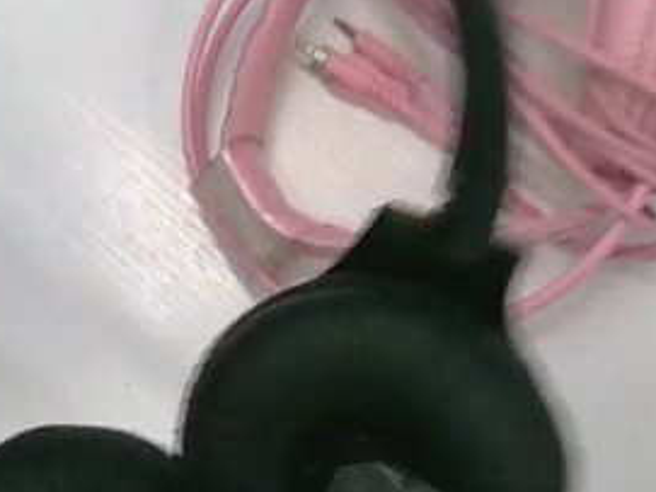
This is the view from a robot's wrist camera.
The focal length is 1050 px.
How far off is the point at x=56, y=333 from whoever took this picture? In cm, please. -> Around 42.4 cm.
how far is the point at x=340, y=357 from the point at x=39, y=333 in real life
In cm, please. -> Around 27.4 cm.
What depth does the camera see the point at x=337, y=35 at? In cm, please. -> I'd say 45.3 cm.
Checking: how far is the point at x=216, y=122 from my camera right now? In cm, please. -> Roughly 44.1 cm from the viewpoint.
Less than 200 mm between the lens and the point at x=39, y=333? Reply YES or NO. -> NO
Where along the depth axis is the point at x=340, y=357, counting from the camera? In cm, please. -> Looks like 17.9 cm.
